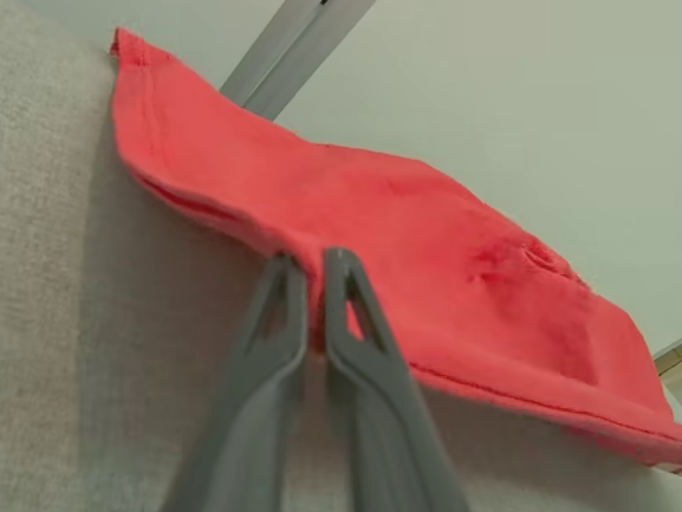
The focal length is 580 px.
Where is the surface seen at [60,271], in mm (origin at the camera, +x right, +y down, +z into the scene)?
(-87, 5, 173)

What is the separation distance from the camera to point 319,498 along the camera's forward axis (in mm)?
187

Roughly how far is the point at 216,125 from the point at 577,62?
57.4 cm

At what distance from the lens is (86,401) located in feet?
0.501

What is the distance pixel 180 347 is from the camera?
0.615ft

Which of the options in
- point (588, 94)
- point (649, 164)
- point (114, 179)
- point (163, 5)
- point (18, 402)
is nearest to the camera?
point (18, 402)

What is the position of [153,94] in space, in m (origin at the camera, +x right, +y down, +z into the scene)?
(-0.087, -0.076, 0.261)

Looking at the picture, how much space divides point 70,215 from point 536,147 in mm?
694

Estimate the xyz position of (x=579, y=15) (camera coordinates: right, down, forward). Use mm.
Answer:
(268, -271, 661)

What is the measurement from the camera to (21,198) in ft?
0.595

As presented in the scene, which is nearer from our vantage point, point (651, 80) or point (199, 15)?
point (199, 15)

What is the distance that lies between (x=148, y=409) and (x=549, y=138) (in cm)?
71.9

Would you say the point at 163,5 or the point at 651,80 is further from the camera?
the point at 651,80

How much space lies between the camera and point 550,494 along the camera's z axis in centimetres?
28.4

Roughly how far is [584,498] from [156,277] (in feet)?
0.800

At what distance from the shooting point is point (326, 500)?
0.188 metres

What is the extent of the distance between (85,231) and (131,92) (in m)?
0.090

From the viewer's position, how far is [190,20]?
1.882 feet

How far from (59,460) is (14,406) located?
0.058ft

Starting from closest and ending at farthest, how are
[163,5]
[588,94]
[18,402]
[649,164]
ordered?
[18,402] < [163,5] < [588,94] < [649,164]

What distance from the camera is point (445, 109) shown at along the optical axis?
27.95 inches

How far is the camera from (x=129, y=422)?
15.7 centimetres
